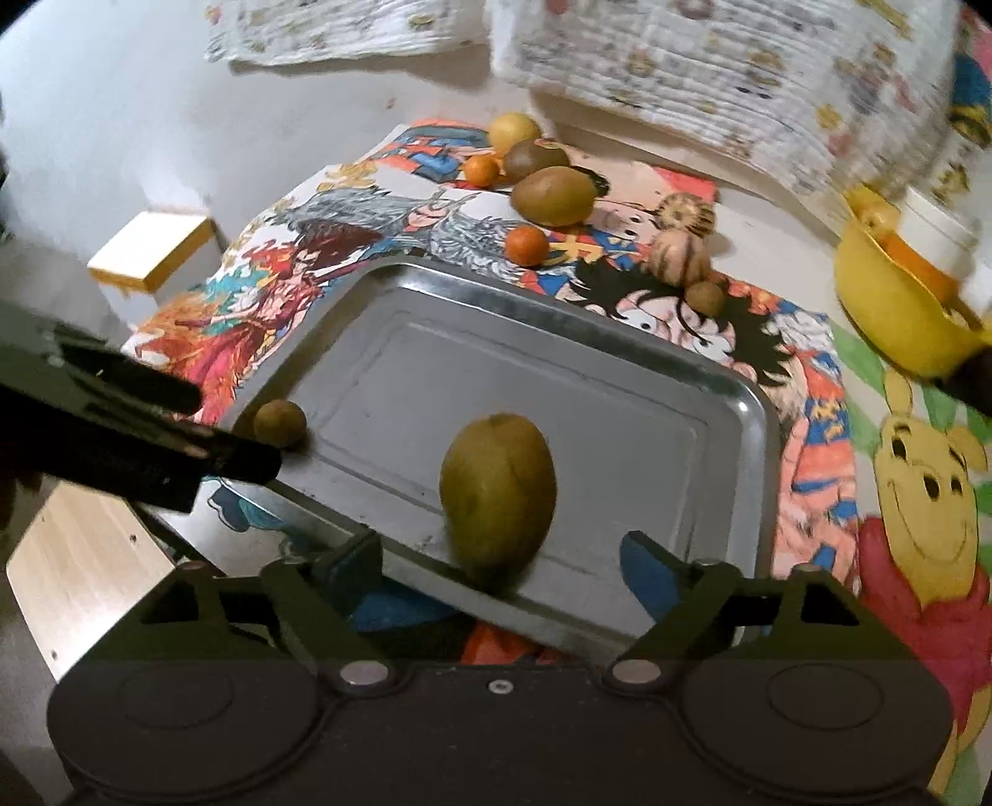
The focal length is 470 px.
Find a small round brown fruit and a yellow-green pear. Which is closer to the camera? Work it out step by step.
Small round brown fruit: pixel (281, 423), depth ≈ 22.8 cm
Yellow-green pear: pixel (497, 492), depth ≈ 18.5 cm
Compare the depths: 18.5 < 22.8
Closer: yellow-green pear
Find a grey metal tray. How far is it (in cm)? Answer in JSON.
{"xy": [620, 346], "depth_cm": 29.3}
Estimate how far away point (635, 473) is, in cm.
24.9
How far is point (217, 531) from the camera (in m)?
0.21
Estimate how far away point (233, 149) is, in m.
0.65
